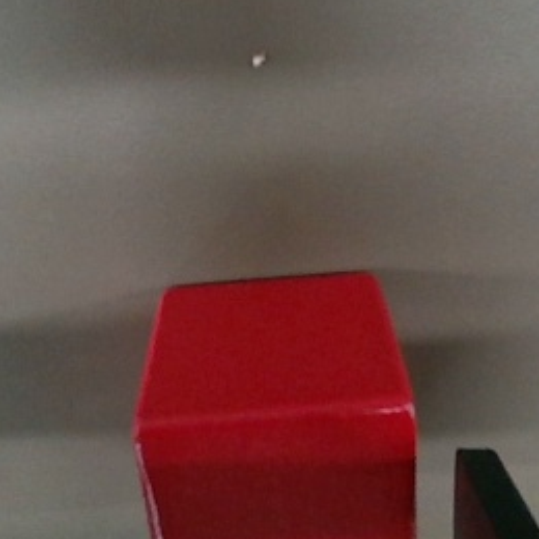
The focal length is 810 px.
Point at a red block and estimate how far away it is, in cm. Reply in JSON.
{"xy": [274, 426], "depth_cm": 13.7}
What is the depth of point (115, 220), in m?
0.173
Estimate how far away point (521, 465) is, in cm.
19.9
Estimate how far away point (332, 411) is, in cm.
13.7
